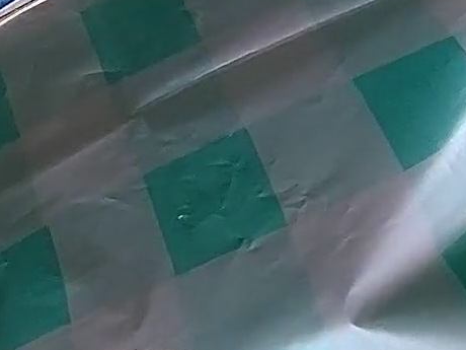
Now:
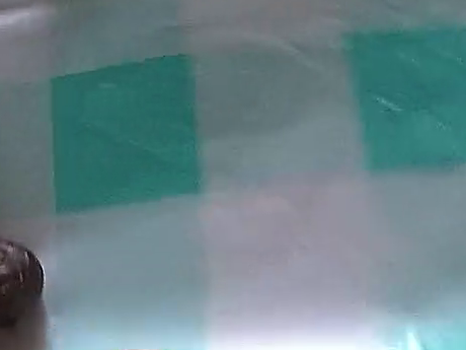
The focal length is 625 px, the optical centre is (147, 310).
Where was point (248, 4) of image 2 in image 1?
[78, 178]
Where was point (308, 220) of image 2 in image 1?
[141, 320]
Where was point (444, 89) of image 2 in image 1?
[221, 190]
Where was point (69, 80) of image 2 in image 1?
out of view
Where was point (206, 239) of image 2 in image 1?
out of view
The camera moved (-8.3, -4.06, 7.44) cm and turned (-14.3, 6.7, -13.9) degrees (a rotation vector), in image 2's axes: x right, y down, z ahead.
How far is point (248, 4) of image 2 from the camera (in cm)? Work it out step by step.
In image 1: (78, 178)
Lens distortion: too large to triangulate
Depth by eye ~ 21.3 cm
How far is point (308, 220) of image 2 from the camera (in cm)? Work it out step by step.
In image 1: (141, 320)
Lens distortion: too large to triangulate
Depth by eye ~ 20.5 cm
